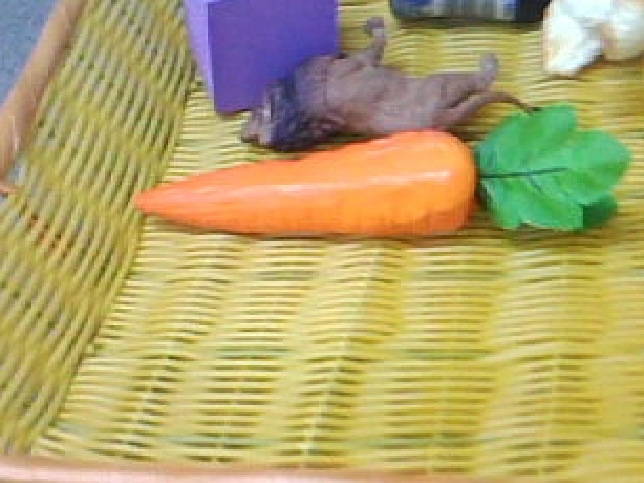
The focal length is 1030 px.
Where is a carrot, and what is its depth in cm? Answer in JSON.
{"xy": [405, 183], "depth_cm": 39.6}
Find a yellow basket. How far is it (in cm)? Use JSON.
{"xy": [66, 355], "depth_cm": 38.3}
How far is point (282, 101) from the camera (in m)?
0.446
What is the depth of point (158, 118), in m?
0.471
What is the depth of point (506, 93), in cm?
46.1
